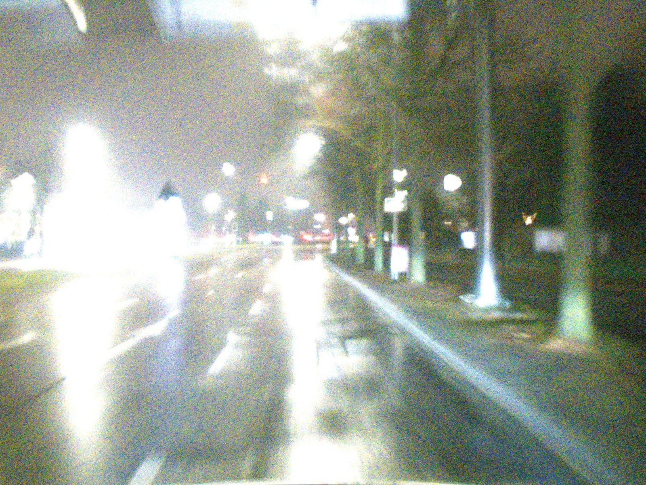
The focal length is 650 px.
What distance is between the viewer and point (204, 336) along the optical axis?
410 inches

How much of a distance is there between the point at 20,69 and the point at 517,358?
10517 millimetres

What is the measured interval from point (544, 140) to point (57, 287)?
19553 mm

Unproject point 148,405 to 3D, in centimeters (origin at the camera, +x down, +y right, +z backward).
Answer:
(144, -162, -604)

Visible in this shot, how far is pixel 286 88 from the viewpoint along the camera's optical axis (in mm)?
12843

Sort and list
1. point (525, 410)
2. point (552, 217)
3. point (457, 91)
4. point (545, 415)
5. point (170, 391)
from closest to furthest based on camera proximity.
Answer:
point (545, 415)
point (525, 410)
point (170, 391)
point (457, 91)
point (552, 217)

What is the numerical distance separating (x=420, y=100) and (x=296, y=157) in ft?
73.3

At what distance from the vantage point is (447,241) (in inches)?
1539

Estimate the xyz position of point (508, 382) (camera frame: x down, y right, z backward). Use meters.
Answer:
(1.36, 1.91, -6.71)

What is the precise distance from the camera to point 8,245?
66839 mm

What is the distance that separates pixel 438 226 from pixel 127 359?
34.5 m

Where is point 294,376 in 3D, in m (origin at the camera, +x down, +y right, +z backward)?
(1.48, -0.33, -7.62)

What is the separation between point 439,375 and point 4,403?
4.74m

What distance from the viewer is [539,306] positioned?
13.6 meters

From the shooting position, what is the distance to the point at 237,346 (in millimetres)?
9727

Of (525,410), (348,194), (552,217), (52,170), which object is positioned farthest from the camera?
(52,170)

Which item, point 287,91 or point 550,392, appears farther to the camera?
point 287,91

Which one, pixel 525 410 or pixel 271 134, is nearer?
pixel 525 410

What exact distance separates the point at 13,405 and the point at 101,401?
786mm

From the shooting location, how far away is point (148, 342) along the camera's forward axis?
32.4ft

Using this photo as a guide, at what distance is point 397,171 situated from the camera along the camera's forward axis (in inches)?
919

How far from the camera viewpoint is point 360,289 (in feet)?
68.5
